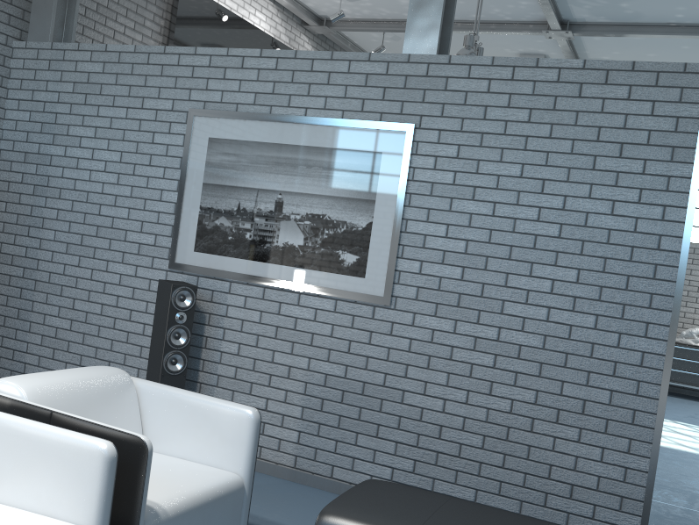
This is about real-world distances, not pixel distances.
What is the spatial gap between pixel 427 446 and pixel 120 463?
1.96 metres

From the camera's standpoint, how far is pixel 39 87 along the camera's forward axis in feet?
17.5

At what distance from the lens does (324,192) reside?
4.48 meters

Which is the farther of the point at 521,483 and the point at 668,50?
the point at 668,50

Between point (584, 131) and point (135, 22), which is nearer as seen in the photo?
point (584, 131)

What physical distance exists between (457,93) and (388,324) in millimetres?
1312

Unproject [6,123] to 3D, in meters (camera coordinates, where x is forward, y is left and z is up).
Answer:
(5.45, 2.42, 0.98)

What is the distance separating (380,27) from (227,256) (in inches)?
204

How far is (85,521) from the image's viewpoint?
2.56 meters

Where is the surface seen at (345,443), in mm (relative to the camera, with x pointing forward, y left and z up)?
(4402, 25, -1025)

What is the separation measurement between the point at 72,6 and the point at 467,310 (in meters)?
3.64

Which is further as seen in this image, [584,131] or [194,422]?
[584,131]

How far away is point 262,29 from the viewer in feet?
27.8

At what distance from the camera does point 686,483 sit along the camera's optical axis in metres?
5.74

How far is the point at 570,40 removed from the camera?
874 centimetres

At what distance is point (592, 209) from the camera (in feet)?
12.9

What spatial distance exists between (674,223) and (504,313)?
0.94 meters

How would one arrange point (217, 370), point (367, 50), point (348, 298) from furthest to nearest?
point (367, 50) > point (217, 370) > point (348, 298)

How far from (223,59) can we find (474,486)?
2901 millimetres

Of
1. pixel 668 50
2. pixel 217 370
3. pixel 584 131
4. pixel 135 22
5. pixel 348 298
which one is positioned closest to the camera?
pixel 584 131

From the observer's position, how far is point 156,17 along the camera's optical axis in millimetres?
6827

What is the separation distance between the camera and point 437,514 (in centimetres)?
324

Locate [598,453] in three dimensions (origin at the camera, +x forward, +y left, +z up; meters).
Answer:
(3.88, -1.24, -0.95)
